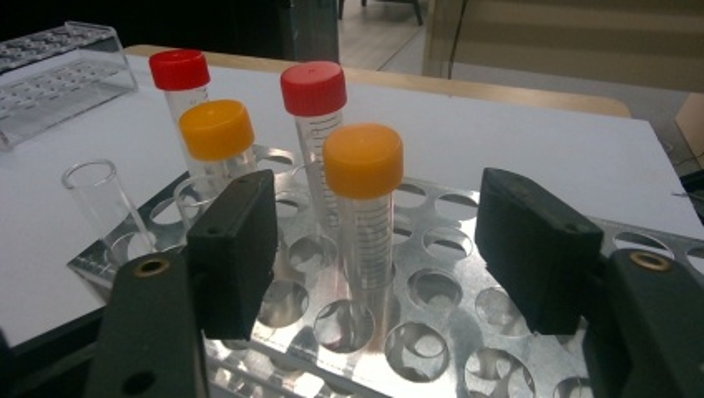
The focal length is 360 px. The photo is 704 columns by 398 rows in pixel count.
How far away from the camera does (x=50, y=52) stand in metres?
0.355

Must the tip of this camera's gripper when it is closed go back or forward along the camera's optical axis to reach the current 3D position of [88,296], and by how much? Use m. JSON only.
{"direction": "forward", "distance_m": 0.101}

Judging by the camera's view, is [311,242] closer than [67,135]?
Yes

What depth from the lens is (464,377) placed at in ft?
0.328

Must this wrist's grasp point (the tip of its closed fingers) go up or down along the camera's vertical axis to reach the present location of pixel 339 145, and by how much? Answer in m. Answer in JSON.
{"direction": "up", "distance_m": 0.021}

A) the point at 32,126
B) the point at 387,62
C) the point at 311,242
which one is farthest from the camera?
the point at 387,62

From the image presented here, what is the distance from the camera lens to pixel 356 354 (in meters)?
0.107

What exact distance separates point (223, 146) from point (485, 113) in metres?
0.335

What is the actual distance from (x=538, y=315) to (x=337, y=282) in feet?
0.221

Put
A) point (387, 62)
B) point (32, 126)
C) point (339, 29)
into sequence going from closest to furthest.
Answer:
point (32, 126) → point (387, 62) → point (339, 29)

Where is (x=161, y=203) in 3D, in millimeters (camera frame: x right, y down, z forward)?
(-86, 2, 164)

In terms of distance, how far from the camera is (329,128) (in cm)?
12.0

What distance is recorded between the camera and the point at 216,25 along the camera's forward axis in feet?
4.520

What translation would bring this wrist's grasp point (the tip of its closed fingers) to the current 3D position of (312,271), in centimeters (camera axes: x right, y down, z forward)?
(-2.3, 1.9, 1.8)

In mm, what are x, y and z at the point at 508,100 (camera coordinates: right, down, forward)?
(195, -123, 447)

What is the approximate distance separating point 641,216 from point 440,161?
148mm

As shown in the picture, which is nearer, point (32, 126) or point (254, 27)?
point (32, 126)

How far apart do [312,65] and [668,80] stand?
158.1cm

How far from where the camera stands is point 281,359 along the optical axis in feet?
0.359

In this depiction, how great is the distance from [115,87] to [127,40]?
1063mm

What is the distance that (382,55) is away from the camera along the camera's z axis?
8.500ft

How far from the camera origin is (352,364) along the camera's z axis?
0.104 metres

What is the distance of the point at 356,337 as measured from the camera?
11.1 cm

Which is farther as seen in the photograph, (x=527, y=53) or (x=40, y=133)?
(x=527, y=53)

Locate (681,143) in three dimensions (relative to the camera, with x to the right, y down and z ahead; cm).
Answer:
(144.1, -24.3, 156.6)

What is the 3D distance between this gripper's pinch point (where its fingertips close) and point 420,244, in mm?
34

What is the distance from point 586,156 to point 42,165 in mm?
486
